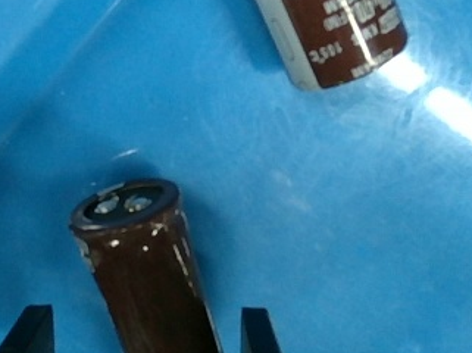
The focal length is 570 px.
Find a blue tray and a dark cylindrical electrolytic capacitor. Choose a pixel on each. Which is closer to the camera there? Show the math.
Blue tray: pixel (433, 221), depth ~ 17.3 cm
Dark cylindrical electrolytic capacitor: pixel (128, 228), depth ~ 13.3 cm
Compare the depths: 13.3 < 17.3
Answer: dark cylindrical electrolytic capacitor
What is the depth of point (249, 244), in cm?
17.0
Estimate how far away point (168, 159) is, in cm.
16.0
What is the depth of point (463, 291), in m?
0.181
